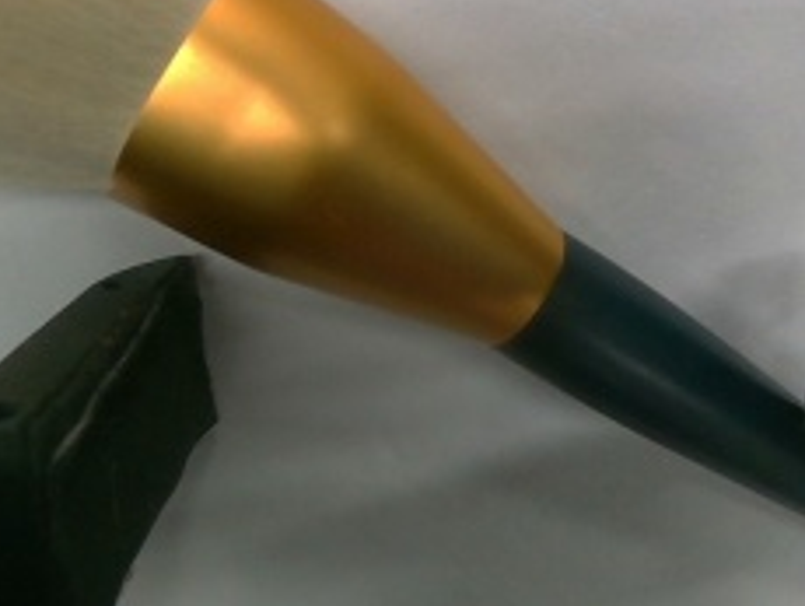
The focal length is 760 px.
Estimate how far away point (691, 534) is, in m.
0.120
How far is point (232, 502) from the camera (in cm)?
10.9
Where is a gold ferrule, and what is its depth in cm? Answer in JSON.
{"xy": [295, 155], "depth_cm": 7.1}
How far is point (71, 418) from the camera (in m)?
0.063
